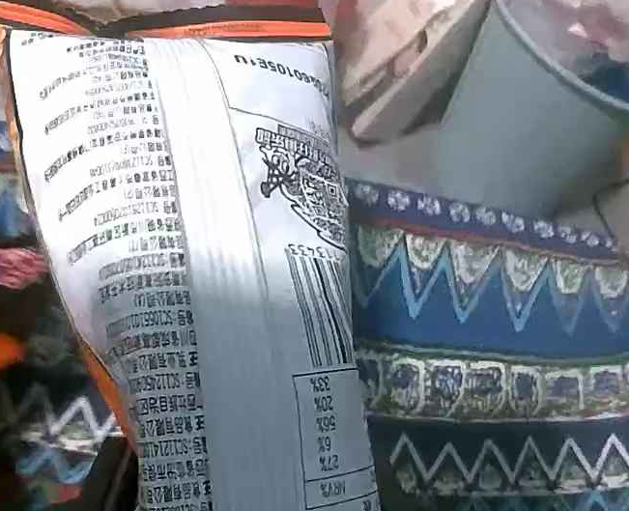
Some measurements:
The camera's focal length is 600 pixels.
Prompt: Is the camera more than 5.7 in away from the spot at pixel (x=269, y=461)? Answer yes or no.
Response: no

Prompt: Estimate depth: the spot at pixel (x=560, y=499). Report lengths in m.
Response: 0.208 m

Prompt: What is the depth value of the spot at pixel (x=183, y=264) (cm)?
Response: 8.9 cm

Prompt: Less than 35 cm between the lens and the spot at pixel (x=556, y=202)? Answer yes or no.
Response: no

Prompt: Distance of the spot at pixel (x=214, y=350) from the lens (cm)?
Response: 8.6 cm

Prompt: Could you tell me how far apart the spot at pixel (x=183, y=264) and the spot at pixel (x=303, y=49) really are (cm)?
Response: 6.0 cm

